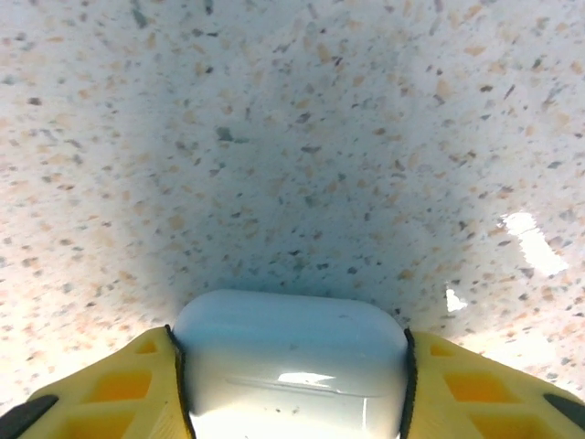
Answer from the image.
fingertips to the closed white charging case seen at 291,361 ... 15 millimetres
